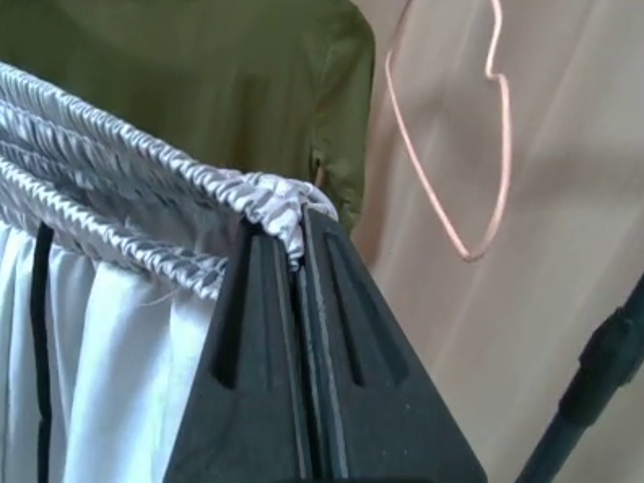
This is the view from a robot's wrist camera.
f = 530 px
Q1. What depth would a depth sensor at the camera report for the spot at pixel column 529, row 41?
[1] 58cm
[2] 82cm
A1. [1] 58cm

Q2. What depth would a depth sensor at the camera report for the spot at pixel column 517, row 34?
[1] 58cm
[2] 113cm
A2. [1] 58cm

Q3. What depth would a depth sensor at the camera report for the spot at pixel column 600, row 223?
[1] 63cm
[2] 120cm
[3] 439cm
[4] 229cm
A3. [1] 63cm

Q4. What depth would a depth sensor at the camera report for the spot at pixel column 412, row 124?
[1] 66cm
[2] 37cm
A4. [1] 66cm

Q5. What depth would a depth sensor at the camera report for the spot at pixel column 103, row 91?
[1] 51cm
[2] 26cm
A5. [1] 51cm

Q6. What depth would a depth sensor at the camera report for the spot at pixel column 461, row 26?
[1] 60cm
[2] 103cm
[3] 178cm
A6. [1] 60cm

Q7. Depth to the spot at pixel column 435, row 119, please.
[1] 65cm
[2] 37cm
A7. [1] 65cm

